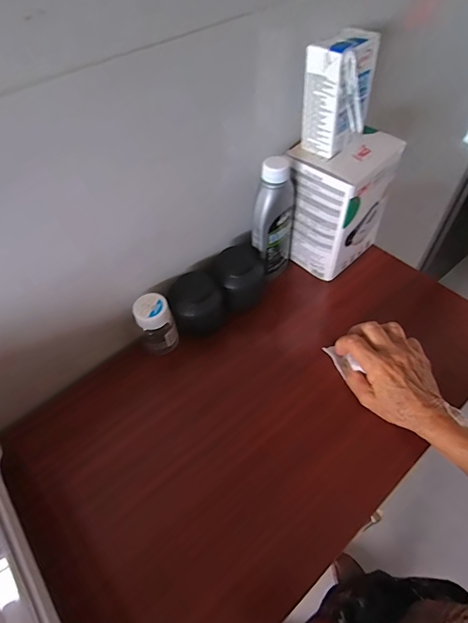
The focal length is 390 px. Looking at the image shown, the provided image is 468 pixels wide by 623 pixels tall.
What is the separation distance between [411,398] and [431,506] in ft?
2.85

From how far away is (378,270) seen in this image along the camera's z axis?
0.58 m

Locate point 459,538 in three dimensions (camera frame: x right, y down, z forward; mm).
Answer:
(588, 594, 1017)

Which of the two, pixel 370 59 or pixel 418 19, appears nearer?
pixel 370 59

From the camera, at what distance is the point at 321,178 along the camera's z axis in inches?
17.35

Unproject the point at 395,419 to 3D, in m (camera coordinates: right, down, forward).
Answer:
(0.167, 0.112, 0.402)

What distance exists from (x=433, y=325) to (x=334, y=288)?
150 millimetres

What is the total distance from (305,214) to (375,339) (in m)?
0.18

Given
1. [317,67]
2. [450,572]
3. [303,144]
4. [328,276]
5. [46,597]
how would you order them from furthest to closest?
[450,572]
[328,276]
[303,144]
[317,67]
[46,597]

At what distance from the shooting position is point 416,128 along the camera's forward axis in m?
1.17

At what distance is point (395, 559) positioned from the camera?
3.496 feet

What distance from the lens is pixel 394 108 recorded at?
4.010ft

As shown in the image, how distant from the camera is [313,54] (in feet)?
1.26

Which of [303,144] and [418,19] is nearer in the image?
[303,144]

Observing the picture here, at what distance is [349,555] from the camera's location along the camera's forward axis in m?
1.09

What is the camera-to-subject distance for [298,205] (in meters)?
0.49

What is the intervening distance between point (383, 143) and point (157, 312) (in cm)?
33.1

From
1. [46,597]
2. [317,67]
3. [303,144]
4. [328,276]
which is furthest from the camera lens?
[328,276]

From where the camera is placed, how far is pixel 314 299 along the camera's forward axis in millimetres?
596

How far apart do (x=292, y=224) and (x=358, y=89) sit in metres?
0.17

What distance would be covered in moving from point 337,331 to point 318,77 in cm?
36.9

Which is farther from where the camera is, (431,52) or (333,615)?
(431,52)

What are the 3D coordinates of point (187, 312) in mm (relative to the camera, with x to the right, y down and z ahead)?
(-55, 1, 459)
